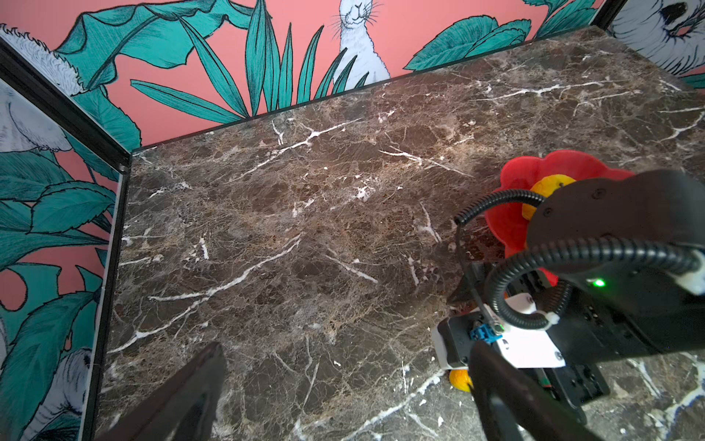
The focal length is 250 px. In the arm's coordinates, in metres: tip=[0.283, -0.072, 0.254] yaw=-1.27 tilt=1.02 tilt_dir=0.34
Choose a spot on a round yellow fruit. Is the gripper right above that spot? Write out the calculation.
Round yellow fruit: pixel (461, 380)
Spot straight below the gripper: (357, 371)
Error right in the picture ≈ 0.117 m
Error up in the picture ≈ -0.010 m
Picture right, in the arm's axes = (cos(yaw), sin(yaw)) = (cos(-1.27), sin(-1.27)) = (0.296, -0.955)
Picture up, in the arm's axes = (-sin(yaw), cos(yaw)) = (0.955, 0.296)
Move = error right * picture right + error up * picture up = 0.117 * (0.296, -0.955) + (-0.010) * (0.955, 0.296) = (0.025, -0.115) m
Goal = tip + move = (0.283, -0.072) + (0.025, -0.115) = (0.308, -0.187) m
Length of the move = sqrt(0.025^2 + (-0.115)^2) = 0.118 m
Lined up (within 0.02 m)? 0.118 >= 0.02, so no
